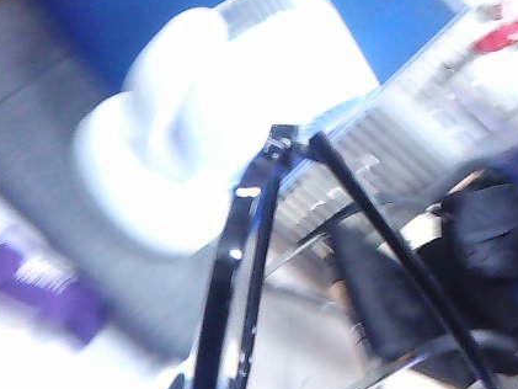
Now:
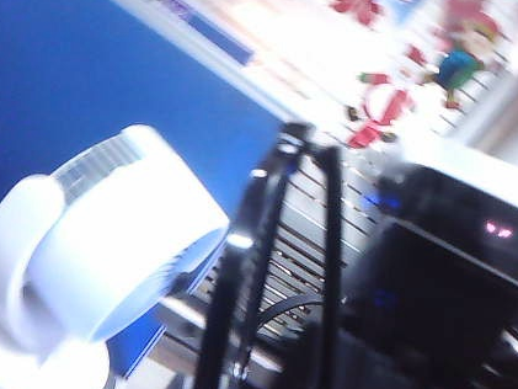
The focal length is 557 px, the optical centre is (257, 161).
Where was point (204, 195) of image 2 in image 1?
[354, 58]
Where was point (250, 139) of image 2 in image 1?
[403, 10]
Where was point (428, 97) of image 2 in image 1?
out of view
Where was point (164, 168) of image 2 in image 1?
[319, 22]
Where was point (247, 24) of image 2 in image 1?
out of view
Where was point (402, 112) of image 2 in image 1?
out of view
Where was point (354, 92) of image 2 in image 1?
out of view
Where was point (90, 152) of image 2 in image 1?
out of view
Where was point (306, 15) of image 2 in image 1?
out of view
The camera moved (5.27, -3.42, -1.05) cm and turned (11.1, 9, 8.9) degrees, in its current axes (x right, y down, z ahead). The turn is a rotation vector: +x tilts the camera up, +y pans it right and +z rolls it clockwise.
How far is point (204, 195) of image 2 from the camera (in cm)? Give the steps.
Same point in image 1: (354, 58)
Lens distortion: small
Corrected for the turn = (354, 58) rotated by (-11.1, -9, -8.9) degrees = (256, 161)
Parallax in x = 256 - 204 = 52 px
Pixels from centre = 256 - 257 = -1 px
Depth = (focal length * move right - pixels from centre * move ahead) / parallax = (557 * 5.27 - (-1) * (-1.05)) / 52 = (2935.39 - 1.05) / 52 = 2934.34 / 52 = 56.4 cm
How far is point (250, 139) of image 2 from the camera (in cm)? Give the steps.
Same point in image 1: (403, 10)
Lens distortion: small
Corrected for the turn = (403, 10) rotated by (-11.1, -9, -8.9) degrees = (294, 111)
Parallax in x = 294 - 250 = 44 px
Pixels from centre = 294 - 257 = 37 px
Depth = (focal length * move right - pixels from centre * move ahead) / parallax = (557 * 5.27 - 37 * (-1.05)) / 44 = (2935.39 - (-38.85)) / 44 = 2974.24 / 44 = 67.6 cm
